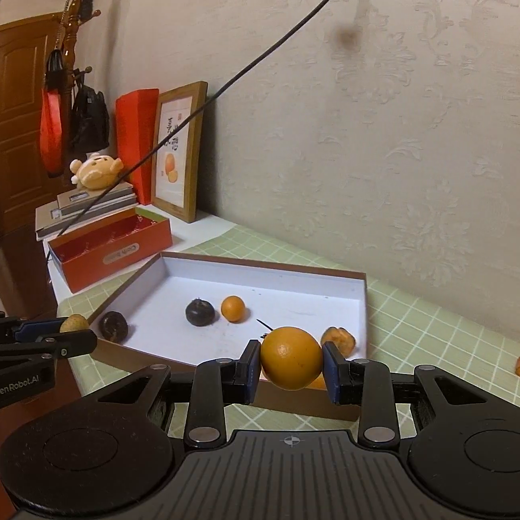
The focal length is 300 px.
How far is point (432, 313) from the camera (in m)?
0.402
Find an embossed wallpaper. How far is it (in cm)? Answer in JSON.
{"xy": [429, 145], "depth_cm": 36.3}
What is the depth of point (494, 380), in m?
0.289
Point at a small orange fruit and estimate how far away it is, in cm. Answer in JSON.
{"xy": [291, 356], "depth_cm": 12.8}
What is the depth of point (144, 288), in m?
0.424
